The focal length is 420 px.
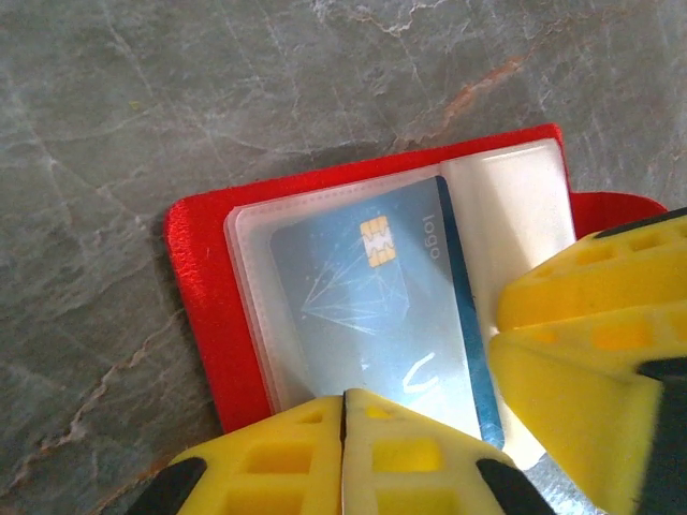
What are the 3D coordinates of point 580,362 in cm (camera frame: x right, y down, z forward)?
(4.7, 2.0, 8.1)

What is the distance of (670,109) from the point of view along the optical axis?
246 millimetres

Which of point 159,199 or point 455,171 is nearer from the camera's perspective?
point 159,199

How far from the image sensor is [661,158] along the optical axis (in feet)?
0.775

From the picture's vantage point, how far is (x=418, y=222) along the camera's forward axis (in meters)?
0.109

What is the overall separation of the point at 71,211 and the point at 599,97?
218 mm

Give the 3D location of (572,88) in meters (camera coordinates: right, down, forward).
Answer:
(0.101, -0.073, 0.181)

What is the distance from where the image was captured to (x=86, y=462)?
75mm

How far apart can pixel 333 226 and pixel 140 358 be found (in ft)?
0.156

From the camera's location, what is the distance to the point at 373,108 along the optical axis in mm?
116

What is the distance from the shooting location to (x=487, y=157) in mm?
127

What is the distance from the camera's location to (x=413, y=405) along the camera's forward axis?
4.26 inches

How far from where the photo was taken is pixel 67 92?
0.075 m

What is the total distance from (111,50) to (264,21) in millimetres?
36

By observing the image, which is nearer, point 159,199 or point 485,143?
point 159,199

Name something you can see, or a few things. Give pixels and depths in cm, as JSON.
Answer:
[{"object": "dark blue card", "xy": [365, 311], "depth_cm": 10.0}]

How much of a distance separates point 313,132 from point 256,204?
2.9cm

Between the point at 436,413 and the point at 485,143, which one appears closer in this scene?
the point at 436,413
